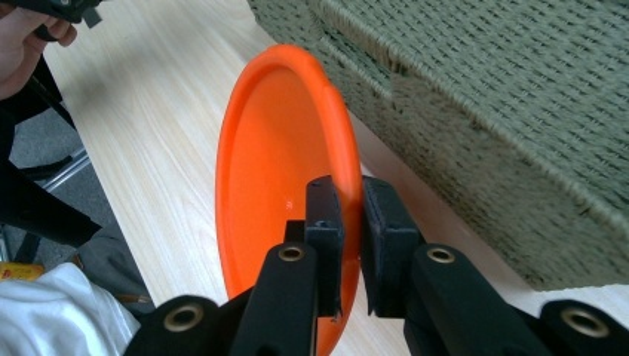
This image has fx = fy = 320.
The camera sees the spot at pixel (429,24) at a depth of 31.5 cm.
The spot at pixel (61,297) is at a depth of 35.9 cm.
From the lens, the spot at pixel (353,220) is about 9.3 cm away.
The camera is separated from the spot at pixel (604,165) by 23.7 cm.
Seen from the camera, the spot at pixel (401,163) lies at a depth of 27.9 cm.
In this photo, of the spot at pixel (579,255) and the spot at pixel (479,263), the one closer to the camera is the spot at pixel (579,255).
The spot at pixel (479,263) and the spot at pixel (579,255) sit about 8.6 cm from each other.
